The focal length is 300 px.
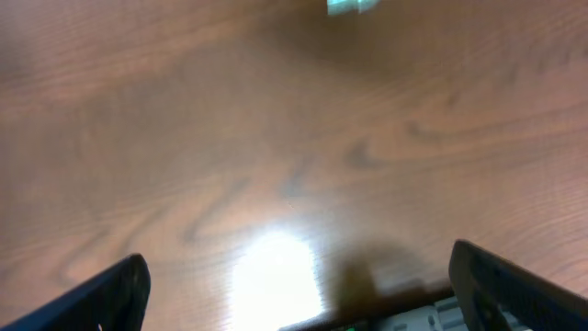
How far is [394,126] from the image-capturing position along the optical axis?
14.24 inches

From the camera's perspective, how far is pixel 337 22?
36.7 centimetres

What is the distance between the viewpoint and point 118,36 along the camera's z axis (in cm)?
39.1

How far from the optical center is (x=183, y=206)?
0.384 meters

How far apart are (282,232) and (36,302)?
352 millimetres

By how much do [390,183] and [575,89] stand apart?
23.8 centimetres

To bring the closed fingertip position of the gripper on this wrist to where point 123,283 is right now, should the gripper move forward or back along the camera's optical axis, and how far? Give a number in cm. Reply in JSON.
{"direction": "back", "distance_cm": 1.9}

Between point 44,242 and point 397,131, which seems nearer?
point 397,131

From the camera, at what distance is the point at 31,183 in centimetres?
40.2

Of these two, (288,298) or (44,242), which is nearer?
(288,298)

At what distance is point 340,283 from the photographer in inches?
14.47

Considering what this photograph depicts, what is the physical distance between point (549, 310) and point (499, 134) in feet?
1.173

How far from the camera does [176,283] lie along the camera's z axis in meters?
0.385

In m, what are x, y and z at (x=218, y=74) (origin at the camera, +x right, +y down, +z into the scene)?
(-0.093, -0.114, 0.380)

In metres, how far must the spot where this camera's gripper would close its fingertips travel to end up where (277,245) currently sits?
0.288

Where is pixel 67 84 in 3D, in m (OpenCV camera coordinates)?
(-0.301, -0.108, 0.397)

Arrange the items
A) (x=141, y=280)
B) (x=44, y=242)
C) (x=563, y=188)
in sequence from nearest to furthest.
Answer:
(x=141, y=280) < (x=563, y=188) < (x=44, y=242)

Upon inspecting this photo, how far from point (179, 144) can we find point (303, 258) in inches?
8.45

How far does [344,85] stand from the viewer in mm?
367

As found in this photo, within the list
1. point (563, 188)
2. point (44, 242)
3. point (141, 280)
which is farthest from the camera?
point (44, 242)

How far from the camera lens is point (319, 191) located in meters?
0.370

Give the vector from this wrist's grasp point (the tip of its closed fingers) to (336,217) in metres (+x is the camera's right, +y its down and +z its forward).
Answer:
(0.056, 0.031, 0.273)

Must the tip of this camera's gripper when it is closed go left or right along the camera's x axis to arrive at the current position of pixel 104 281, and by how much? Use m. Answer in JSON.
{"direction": "left", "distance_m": 0.045}

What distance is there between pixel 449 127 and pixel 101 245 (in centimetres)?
47.0

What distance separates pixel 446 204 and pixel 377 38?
8.60 inches

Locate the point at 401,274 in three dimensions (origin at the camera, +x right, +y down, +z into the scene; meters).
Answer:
(0.134, 0.134, 0.361)
